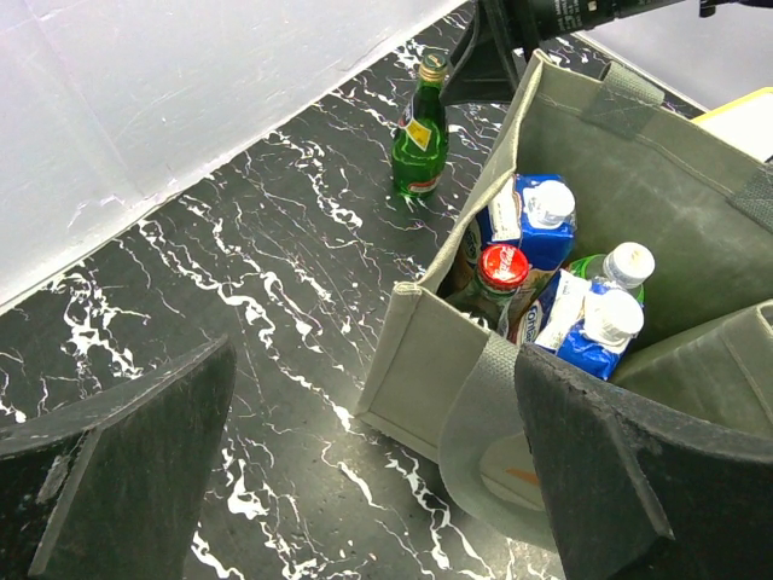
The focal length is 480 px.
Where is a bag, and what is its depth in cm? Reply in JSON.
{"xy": [658, 184], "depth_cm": 33.5}
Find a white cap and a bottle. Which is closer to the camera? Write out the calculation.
White cap: pixel (629, 265), depth: about 33.7 cm
Bottle: pixel (419, 150), depth: about 54.6 cm
Depths: 33.7 < 54.6
Closer: white cap
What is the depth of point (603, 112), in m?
0.316
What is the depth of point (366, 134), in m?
0.673
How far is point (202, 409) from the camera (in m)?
0.124
